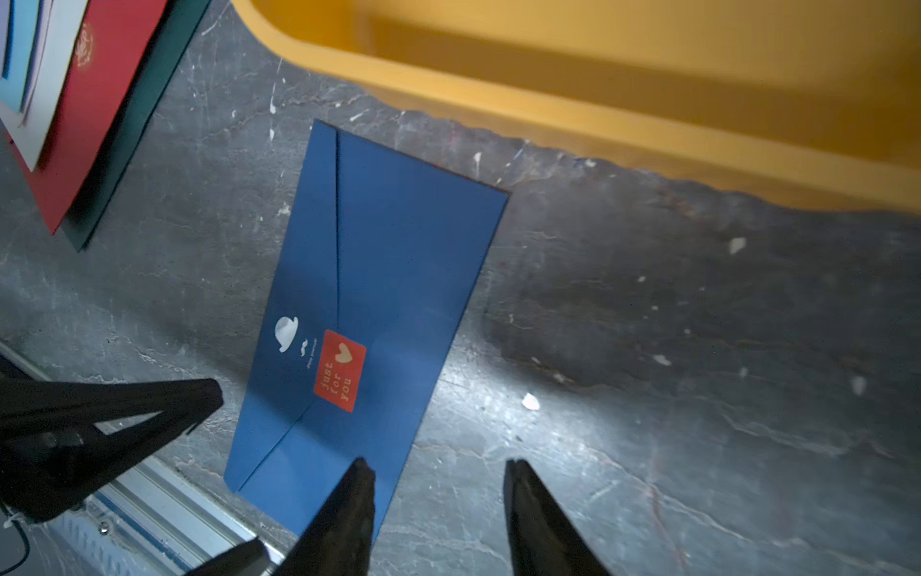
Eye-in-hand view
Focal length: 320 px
Tell me if the tool tip is pointed at the navy envelope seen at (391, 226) with no more than 4cm of miss. Answer in JSON.
Answer:
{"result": false}
Going 5cm along the direction the fingers point: short of the navy envelope still? Answer in JSON.
Answer:
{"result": true}
